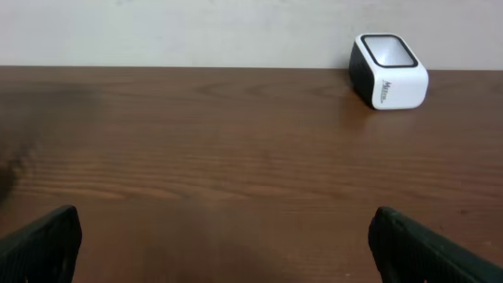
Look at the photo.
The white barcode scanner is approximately 0.118 metres in width.
